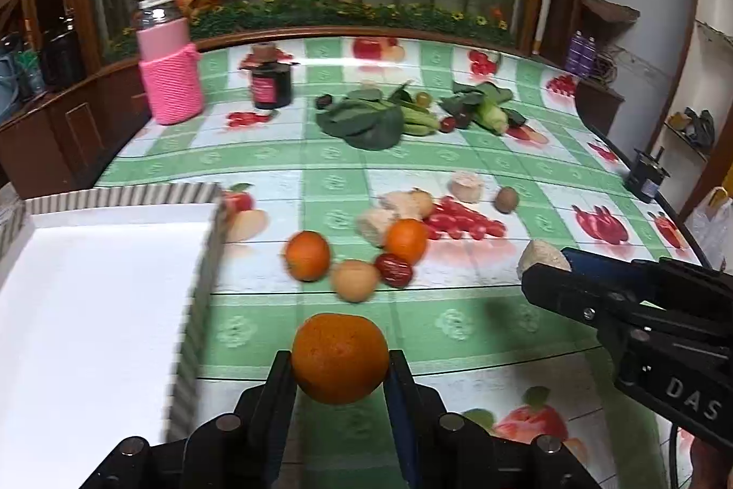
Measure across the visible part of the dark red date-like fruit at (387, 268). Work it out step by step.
Real size ≈ 2.6 cm
Opposite edges: (374, 260), (410, 281)
Size in the image = √((410 − 374)² + (281 − 260)²) = 42 px
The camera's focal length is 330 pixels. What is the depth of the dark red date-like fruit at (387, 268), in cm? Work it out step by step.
Distance from the camera = focal length × real size / size in the image = 330 × 2.6 / 42 = 20.4 cm
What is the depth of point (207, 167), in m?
0.302
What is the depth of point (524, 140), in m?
0.379
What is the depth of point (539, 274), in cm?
12.1
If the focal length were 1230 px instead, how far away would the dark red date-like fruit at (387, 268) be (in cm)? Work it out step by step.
Distance from the camera = focal length × real size / size in the image = 1230 × 2.6 / 42 = 76.1 cm
